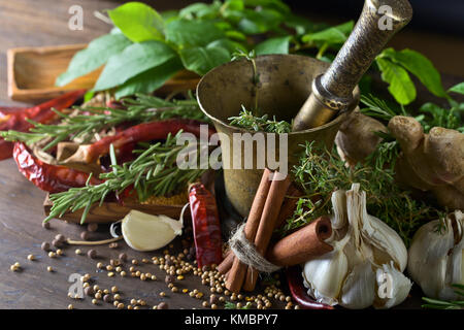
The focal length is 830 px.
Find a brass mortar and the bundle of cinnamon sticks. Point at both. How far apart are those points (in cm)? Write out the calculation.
Brass mortar: pixel (271, 100), depth: about 52.9 cm
Bundle of cinnamon sticks: pixel (264, 229), depth: about 48.2 cm
Offset across the image: about 7.8 cm
Depth offset = 52.9 - 48.2 = 4.7 cm
Straight-line distance = sqrt(offset across the image^2 + depth offset^2) = sqrt(7.8^2 + 4.7^2) = 9.1 cm
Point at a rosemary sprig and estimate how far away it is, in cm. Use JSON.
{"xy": [127, 175], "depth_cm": 52.7}
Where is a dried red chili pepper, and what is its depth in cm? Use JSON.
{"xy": [136, 137], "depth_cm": 56.2}
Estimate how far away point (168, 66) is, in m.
0.617
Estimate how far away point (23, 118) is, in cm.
60.1
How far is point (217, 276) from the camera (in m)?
0.502
